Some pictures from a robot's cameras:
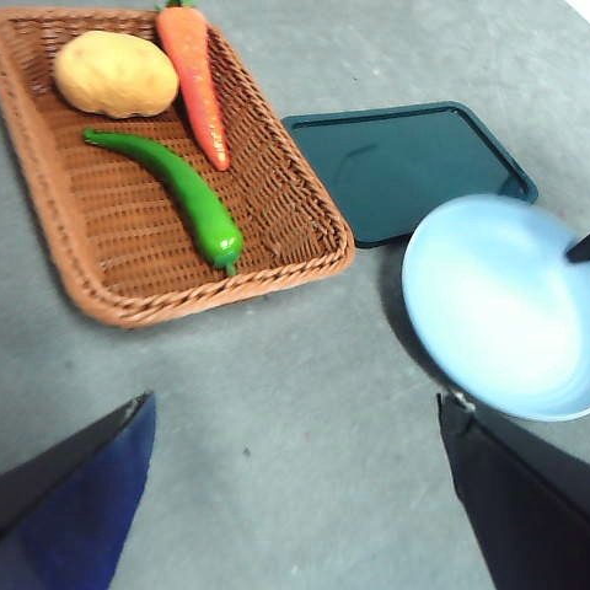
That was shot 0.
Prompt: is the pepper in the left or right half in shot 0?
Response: left

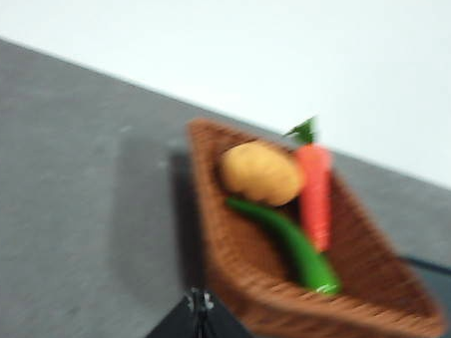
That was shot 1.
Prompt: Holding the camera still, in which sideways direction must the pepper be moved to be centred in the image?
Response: left

